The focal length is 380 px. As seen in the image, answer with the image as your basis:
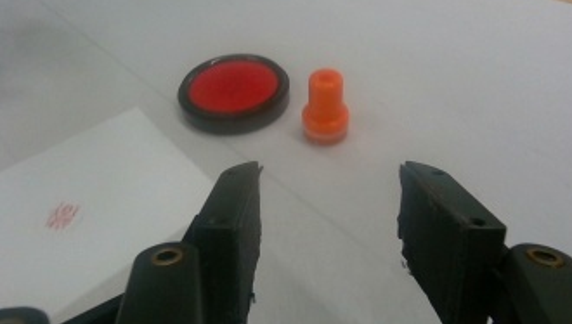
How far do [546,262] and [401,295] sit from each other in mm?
91

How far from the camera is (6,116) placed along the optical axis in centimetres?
25.2

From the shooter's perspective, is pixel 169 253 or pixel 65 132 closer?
pixel 169 253

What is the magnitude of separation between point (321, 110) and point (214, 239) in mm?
139

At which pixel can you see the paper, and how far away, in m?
(61, 215), 0.190 m

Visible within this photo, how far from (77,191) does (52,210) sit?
0.015 meters

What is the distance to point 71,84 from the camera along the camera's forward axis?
0.274 m

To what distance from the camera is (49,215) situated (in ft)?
0.627

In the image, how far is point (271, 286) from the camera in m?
0.156

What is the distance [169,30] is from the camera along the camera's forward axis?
319 millimetres

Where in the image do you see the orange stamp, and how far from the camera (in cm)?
[326,110], 20.1 cm

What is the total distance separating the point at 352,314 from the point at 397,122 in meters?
0.119

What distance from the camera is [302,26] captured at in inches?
12.15

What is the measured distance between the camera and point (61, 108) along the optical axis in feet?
0.834

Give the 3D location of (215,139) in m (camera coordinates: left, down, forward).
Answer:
(0.041, -0.013, 0.221)

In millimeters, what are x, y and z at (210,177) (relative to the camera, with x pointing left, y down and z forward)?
(40, 8, 201)

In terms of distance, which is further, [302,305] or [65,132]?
[65,132]

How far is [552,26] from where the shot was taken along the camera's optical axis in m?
0.284

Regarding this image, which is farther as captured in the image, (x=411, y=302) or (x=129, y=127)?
(x=129, y=127)
